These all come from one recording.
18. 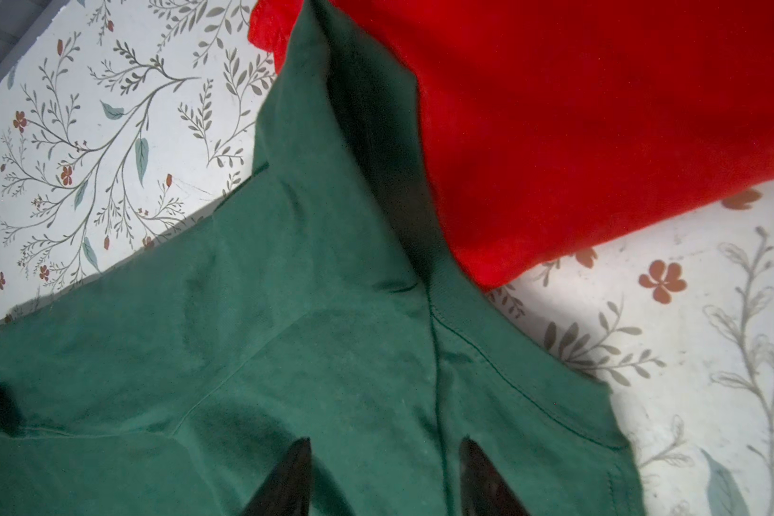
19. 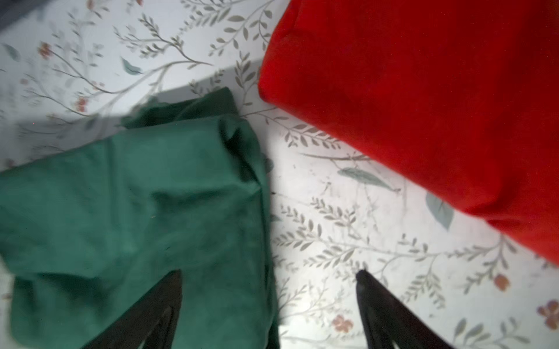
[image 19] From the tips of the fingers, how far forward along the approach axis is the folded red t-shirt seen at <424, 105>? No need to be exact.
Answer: Roughly 0.04 metres ahead of the tips.
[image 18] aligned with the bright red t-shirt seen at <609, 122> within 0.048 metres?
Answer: No
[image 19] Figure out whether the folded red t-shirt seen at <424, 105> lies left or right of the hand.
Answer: I'd say right.
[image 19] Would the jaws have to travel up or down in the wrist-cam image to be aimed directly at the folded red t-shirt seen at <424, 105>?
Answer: Looks like up.
